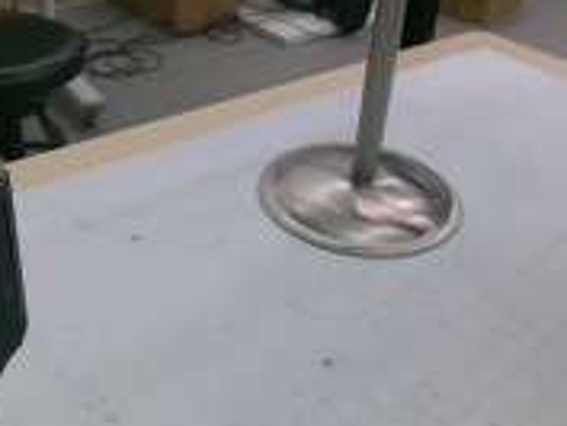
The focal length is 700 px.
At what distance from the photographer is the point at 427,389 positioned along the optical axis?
0.373m

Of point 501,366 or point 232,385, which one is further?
point 501,366

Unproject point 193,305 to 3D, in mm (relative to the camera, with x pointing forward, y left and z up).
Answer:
(410, 52, -54)

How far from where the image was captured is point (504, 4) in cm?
298.6

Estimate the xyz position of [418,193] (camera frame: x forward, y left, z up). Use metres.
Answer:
(0.520, -0.100, 0.015)

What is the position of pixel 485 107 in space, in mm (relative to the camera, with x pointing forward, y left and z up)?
(670, -195, 103)

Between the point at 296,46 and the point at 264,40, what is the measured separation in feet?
0.408

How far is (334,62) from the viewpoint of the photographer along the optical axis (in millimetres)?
2449

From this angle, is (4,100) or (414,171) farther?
(4,100)

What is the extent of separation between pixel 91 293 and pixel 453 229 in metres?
0.247

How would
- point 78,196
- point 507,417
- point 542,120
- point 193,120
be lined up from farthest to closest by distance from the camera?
point 542,120 > point 193,120 > point 78,196 > point 507,417

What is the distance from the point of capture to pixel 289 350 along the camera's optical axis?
38.7 cm

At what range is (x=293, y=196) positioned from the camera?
0.505 metres

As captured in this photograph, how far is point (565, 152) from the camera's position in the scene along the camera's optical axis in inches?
23.91

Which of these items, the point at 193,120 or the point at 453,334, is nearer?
the point at 453,334

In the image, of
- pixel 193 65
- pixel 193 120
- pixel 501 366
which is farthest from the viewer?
pixel 193 65

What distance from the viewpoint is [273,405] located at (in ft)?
1.170

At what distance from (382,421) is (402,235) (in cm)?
15.4

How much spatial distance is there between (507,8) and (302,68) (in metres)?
1.180

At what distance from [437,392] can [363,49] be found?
7.681 ft

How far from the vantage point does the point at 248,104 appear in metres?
0.635

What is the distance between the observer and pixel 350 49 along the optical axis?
255.6 centimetres

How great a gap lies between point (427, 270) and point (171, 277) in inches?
6.45
